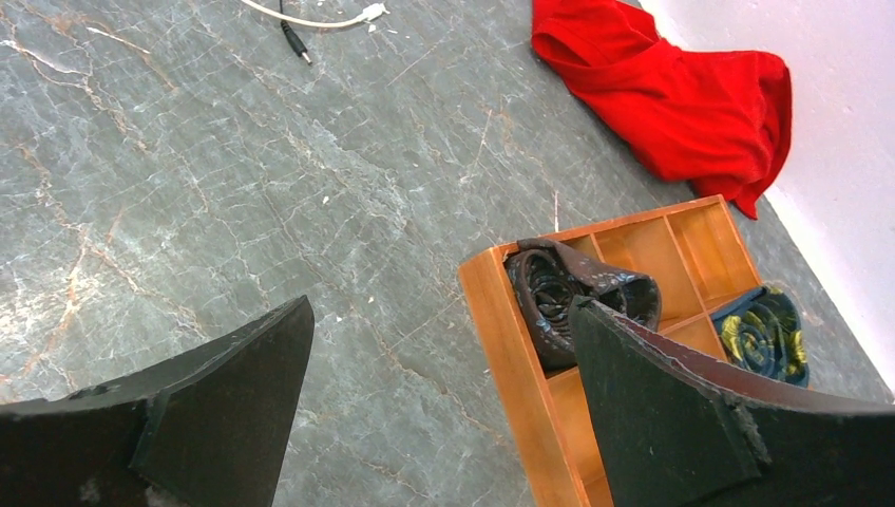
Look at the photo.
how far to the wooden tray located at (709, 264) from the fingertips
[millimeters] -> Distance from the claw tips to the wooden tray located at (709, 264) is estimated at 372 millimeters.
